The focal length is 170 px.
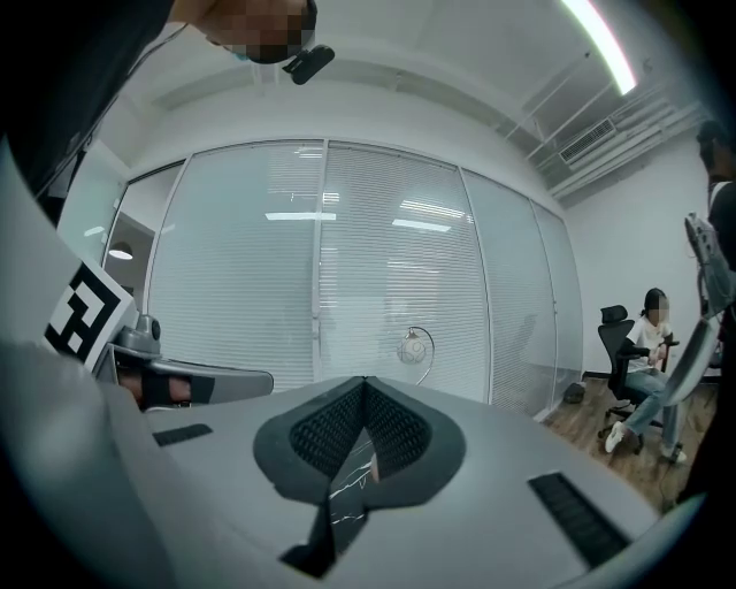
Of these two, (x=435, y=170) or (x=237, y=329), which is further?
(x=435, y=170)

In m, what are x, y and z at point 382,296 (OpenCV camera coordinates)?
(0.073, 0.022, 0.910)

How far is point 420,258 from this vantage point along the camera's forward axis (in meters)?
0.99

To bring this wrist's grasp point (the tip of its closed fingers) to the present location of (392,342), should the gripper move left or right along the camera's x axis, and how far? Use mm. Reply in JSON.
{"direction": "right", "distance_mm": 133}

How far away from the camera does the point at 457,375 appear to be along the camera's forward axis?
36.18 inches

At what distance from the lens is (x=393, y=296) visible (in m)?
0.92

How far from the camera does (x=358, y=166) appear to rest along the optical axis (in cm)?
102.8

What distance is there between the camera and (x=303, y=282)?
2.741 ft

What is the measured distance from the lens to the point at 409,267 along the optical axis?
0.97 metres

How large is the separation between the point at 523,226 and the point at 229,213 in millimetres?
2355

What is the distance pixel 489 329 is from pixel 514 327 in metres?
0.29

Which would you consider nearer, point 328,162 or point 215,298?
point 215,298

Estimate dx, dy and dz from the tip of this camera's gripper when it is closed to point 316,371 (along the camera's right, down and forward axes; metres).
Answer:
(-0.243, 0.328, 0.670)

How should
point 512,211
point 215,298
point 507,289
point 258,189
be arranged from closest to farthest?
1. point 215,298
2. point 258,189
3. point 507,289
4. point 512,211

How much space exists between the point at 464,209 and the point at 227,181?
5.473 ft

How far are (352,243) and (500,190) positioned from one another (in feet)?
5.22

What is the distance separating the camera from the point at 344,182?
98.5 centimetres

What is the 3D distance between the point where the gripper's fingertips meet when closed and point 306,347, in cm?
77.4

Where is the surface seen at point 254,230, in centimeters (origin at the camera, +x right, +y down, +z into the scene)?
(-62.4, -33.7, 82.3)

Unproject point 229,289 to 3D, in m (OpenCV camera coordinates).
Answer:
(-0.714, -0.014, 0.751)

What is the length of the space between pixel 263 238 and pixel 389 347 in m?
0.89

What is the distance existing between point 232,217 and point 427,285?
3.927 ft

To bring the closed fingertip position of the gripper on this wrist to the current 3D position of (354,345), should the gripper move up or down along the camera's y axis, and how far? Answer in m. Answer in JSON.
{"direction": "down", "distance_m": 0.216}

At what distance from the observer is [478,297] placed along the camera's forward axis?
1028 millimetres

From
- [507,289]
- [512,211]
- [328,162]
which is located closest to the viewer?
[328,162]

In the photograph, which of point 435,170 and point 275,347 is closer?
point 275,347

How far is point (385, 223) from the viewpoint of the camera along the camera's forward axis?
3.234 ft
